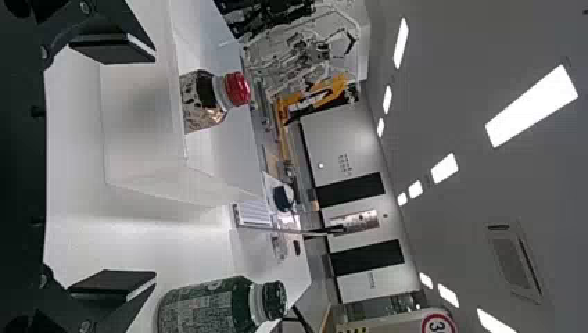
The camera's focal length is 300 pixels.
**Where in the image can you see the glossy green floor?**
I can't tell, because I don't see any glossy green floor.

**How far from the camera would you say the point at (54,121) is?**
Close to 25.0 cm.

**Is the red-capped bottle less than 50 cm out from the lens?**
Yes.

